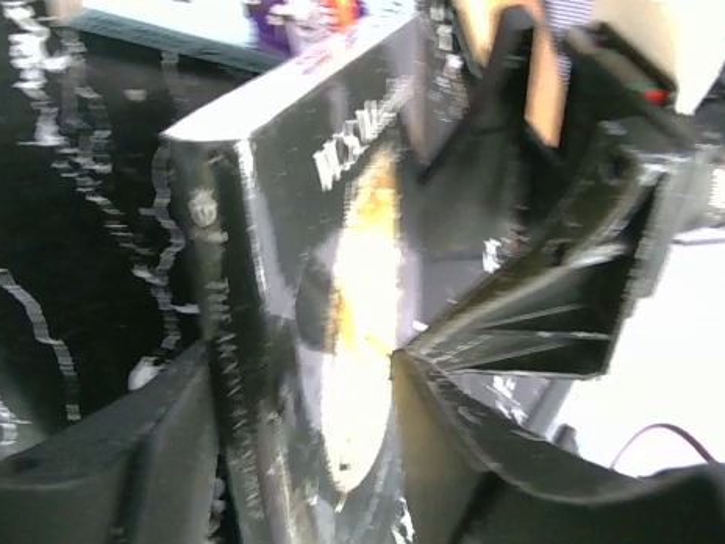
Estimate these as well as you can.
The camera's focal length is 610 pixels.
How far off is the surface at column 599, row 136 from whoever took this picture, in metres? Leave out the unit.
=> 0.181
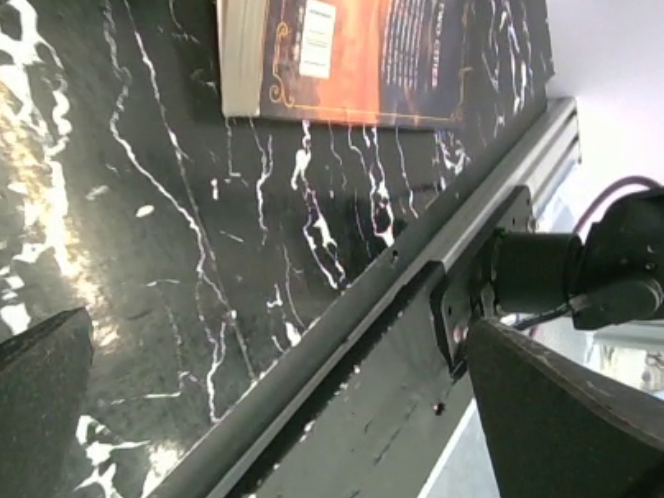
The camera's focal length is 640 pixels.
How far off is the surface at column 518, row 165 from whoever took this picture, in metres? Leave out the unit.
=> 0.587
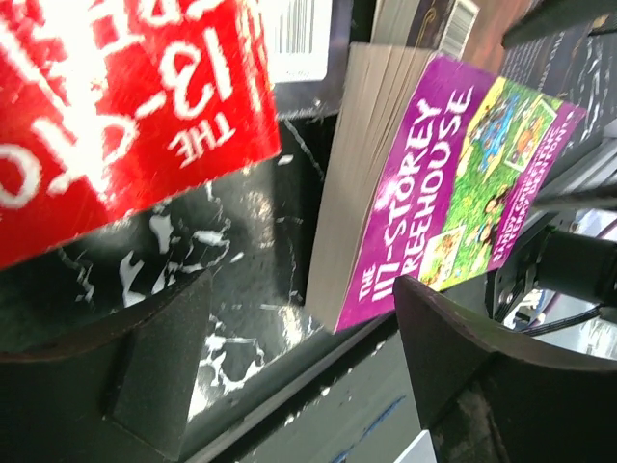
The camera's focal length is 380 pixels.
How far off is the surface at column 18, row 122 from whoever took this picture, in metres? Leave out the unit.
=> 0.079
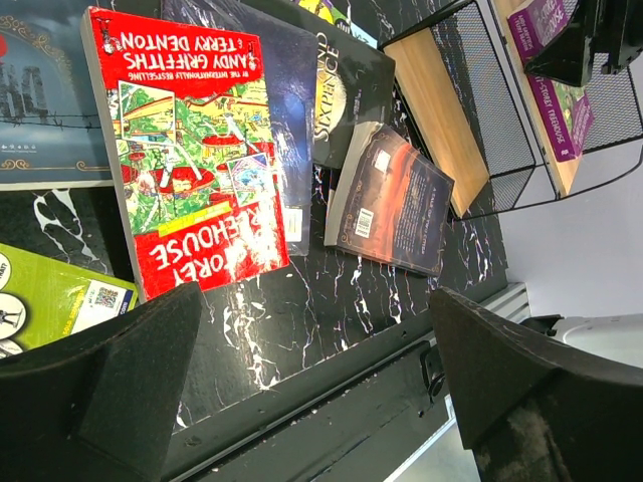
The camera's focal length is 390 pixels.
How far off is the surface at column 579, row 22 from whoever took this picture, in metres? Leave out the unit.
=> 0.389
